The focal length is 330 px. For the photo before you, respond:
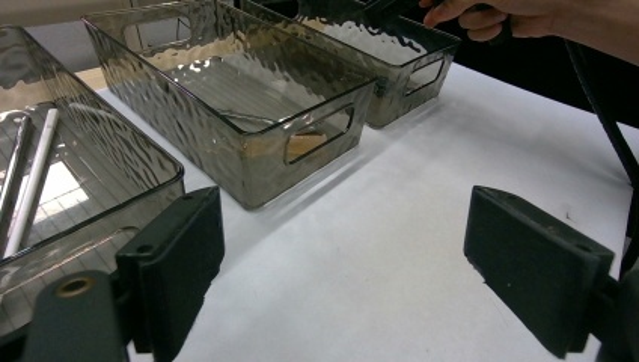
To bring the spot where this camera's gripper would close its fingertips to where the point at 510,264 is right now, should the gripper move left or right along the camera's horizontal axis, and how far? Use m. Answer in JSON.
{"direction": "right", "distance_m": 0.038}

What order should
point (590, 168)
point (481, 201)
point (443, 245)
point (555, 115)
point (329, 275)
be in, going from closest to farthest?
point (481, 201) < point (329, 275) < point (443, 245) < point (590, 168) < point (555, 115)

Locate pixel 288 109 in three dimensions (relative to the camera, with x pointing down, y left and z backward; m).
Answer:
(-0.084, 0.036, -0.379)

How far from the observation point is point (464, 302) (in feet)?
0.74

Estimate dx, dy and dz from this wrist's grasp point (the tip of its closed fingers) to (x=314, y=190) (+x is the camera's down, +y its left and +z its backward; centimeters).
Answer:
(0.0, 1.4, -17.6)

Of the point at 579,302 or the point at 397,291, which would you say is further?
the point at 397,291

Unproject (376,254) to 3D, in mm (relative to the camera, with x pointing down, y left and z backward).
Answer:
(55, -43, -247)

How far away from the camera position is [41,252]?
138 mm

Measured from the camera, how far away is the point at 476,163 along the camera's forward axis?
1.144 feet

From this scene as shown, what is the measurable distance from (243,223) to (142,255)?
195 millimetres

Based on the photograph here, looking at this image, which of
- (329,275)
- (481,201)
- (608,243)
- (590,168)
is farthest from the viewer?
(590,168)

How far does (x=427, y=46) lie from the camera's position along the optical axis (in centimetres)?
43.4

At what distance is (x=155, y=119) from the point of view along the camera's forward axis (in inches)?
12.07

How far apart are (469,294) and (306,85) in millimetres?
261

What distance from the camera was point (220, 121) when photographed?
0.22m

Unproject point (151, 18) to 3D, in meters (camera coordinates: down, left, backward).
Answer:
(-0.184, 0.189, -0.366)

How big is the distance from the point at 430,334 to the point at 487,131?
0.933ft

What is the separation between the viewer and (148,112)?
1.027ft

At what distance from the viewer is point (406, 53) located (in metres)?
0.46

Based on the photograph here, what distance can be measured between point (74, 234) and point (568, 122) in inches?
21.80

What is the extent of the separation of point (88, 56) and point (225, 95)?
1903 millimetres

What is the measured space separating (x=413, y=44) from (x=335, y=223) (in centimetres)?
31.0

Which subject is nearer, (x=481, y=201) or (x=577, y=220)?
(x=481, y=201)

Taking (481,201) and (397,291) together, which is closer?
(481,201)

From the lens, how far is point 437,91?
0.44m

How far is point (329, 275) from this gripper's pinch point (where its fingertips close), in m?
0.13

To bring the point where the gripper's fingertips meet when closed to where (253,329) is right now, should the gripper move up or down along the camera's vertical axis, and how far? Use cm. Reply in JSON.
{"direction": "down", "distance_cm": 8.2}
